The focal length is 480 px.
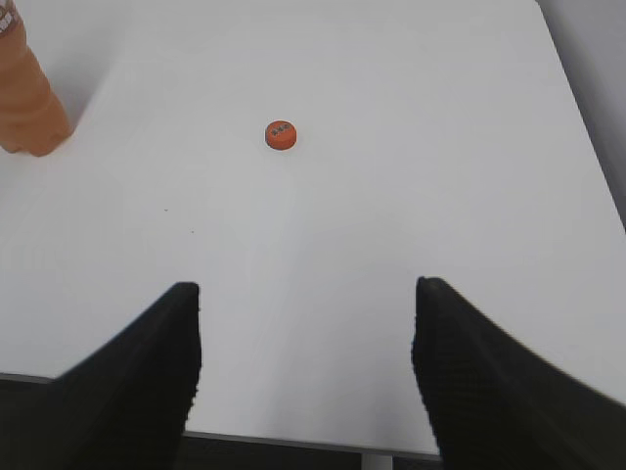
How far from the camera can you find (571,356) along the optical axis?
35.2 cm

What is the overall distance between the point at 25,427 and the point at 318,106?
0.45m

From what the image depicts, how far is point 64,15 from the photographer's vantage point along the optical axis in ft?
1.83

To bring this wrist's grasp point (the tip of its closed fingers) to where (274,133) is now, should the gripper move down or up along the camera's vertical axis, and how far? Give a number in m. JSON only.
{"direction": "up", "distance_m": 0.104}

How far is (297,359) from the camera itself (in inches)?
13.30

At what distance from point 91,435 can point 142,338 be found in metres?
0.03

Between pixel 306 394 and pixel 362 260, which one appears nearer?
pixel 306 394

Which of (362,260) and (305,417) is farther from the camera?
(362,260)

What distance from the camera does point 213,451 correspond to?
1.041 ft

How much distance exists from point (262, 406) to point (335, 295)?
0.10 meters

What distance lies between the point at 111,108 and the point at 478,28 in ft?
1.43

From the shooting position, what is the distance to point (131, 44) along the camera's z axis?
0.53 m

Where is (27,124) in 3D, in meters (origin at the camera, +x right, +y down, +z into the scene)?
(-0.242, -0.078, 0.408)

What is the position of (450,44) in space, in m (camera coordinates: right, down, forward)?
(0.160, -0.204, 0.571)

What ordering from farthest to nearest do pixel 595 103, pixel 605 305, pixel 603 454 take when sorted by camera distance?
pixel 595 103, pixel 605 305, pixel 603 454

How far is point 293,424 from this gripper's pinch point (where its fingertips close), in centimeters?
22.1

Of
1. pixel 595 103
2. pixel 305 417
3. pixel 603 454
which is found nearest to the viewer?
pixel 603 454

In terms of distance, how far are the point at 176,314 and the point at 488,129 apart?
0.45m

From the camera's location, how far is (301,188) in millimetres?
428

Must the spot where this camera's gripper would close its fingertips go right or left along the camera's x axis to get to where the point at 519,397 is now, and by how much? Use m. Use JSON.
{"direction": "right", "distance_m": 0.031}

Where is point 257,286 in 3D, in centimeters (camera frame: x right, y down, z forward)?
(-4.4, 5.3, 36.9)

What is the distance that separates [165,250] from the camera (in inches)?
15.06

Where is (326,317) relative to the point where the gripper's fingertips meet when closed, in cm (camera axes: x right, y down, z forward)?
(0.9, 4.9, 23.6)

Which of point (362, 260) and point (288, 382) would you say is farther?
point (362, 260)

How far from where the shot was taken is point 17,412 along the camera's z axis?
2.69 inches

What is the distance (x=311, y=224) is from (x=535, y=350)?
19.5 cm

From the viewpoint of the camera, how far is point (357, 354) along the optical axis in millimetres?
342
